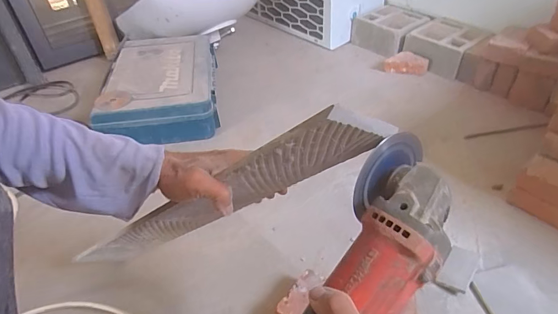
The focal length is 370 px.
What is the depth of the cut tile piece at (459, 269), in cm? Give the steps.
Edges: (468, 249), (447, 290)
Physical size ~ 8.2 cm
Size in pixels = sqrt((468 - 447)**2 + (290 - 249)**2) = 46 px
Depth = focal length * physical size / size in pixels = 370 * 8.2 / 46 = 66.0 cm
